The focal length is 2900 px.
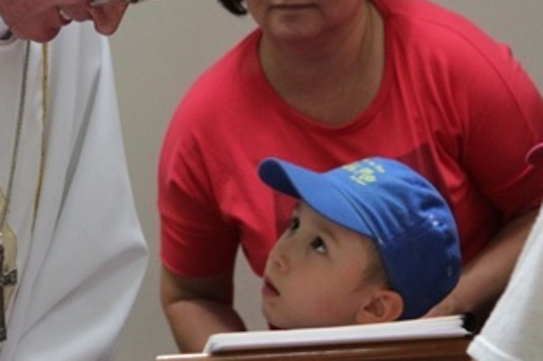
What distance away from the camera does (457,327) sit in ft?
12.8

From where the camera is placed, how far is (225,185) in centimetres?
653

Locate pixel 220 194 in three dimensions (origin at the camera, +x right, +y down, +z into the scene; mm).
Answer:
(-115, 31, 6542)

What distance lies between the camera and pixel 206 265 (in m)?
6.71

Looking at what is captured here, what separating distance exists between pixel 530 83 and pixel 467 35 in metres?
0.22

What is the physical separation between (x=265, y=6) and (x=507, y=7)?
6.83 feet

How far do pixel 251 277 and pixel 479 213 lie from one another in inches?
77.3

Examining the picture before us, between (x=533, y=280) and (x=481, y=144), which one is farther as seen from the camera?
(x=481, y=144)

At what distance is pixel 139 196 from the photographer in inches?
337

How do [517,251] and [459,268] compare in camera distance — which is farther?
[517,251]

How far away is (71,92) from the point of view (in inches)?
225

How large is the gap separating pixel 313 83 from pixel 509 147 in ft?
1.62

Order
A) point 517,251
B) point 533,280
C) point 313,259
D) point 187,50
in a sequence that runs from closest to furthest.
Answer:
point 533,280, point 313,259, point 517,251, point 187,50

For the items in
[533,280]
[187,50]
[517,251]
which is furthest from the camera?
[187,50]

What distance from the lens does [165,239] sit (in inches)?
266

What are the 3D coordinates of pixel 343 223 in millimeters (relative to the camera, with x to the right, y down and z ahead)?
(124, 74, 5004)

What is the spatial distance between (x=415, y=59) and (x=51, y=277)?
1401mm

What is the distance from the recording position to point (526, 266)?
2.87 meters

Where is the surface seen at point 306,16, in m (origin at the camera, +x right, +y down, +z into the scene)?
(0.08, -0.37, 6.57)

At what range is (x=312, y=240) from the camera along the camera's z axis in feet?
16.9

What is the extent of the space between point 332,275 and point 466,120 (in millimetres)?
1493

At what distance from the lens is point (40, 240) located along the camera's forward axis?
559 centimetres
